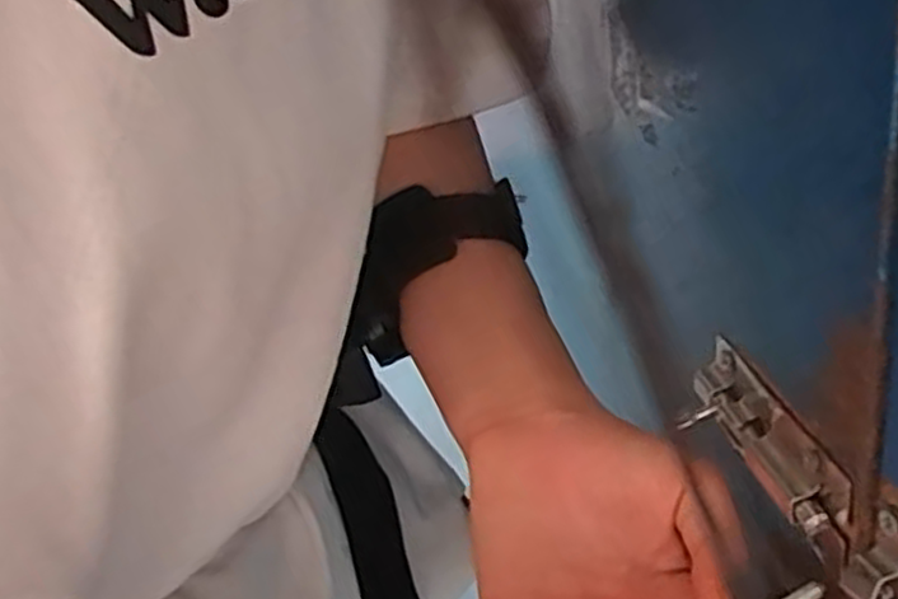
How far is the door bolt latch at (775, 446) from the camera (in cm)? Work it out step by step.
Endpoints: (694, 376), (848, 503)
Physical span ≈ 6.0 cm
Span in pixels = √((848 - 694)² + (503 - 376)²) = 200 px
Focal length ≈ 900 px
Distance from the camera = focal length · physical span / span in pixels = 900 · 6.0 / 200 = 27.0 cm
